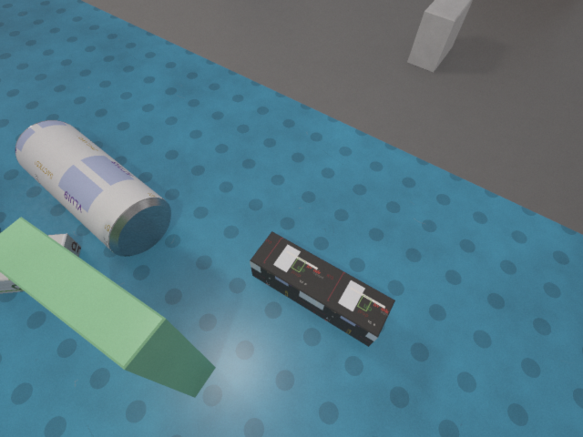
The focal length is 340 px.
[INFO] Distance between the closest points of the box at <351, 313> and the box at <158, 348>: 2.7 inches
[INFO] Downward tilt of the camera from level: 58°
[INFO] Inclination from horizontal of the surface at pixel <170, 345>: 90°
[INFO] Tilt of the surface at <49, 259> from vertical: 90°
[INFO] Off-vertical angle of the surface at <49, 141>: 89°
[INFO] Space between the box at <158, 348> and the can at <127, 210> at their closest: 1.1 inches
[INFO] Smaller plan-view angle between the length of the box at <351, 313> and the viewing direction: 60°
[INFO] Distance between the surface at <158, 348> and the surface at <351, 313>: 5.0 inches
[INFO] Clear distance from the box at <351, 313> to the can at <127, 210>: 3.1 inches
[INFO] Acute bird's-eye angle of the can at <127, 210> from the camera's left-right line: 39°
